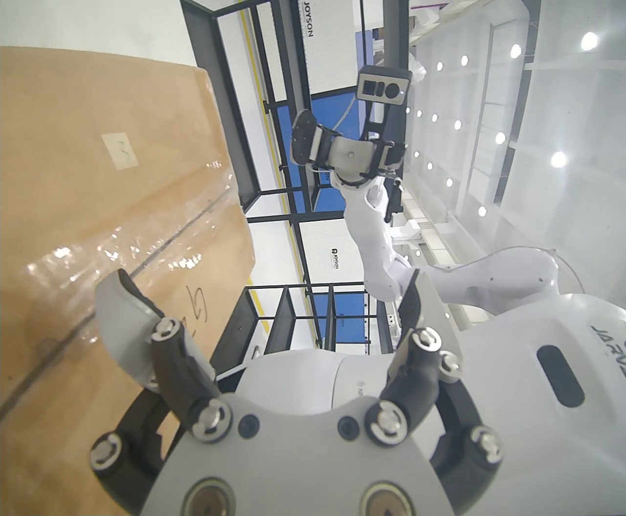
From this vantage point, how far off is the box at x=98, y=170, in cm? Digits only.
11.9
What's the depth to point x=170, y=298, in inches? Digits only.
6.7
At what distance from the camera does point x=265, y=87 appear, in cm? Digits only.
259.6
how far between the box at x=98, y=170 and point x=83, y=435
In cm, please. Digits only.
13.3
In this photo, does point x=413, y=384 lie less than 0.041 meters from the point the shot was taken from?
No.
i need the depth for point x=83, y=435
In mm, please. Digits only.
101
